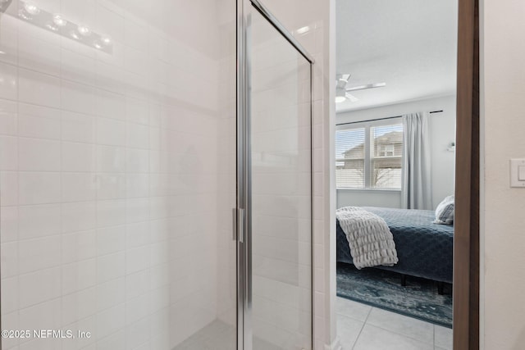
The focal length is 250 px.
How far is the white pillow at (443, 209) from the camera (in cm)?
270.7
